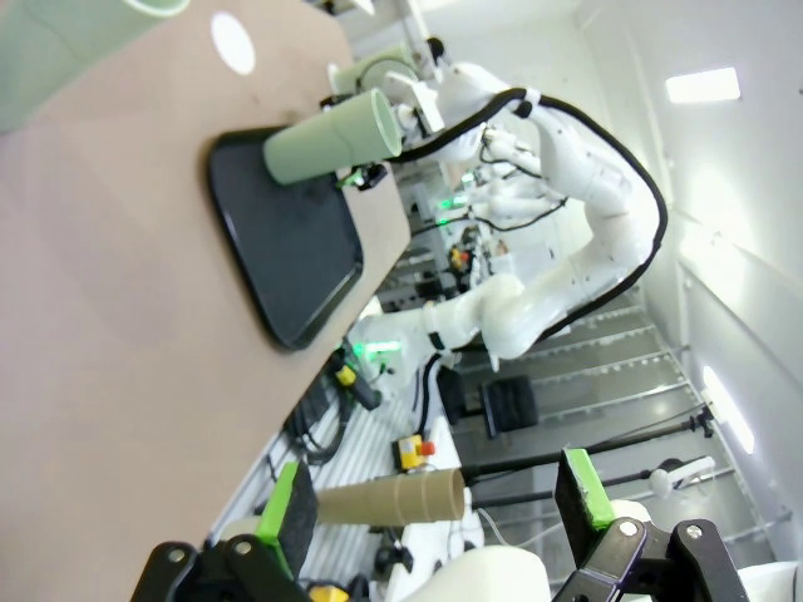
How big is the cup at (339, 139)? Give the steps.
Actual size ≈ 17.6 cm
Edges: (267, 168), (395, 118)
Size in pixels = √((395 - 267)² + (168 - 118)²) = 137 px
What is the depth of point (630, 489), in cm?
282.9
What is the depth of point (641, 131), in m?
4.002
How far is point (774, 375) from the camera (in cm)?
253.5
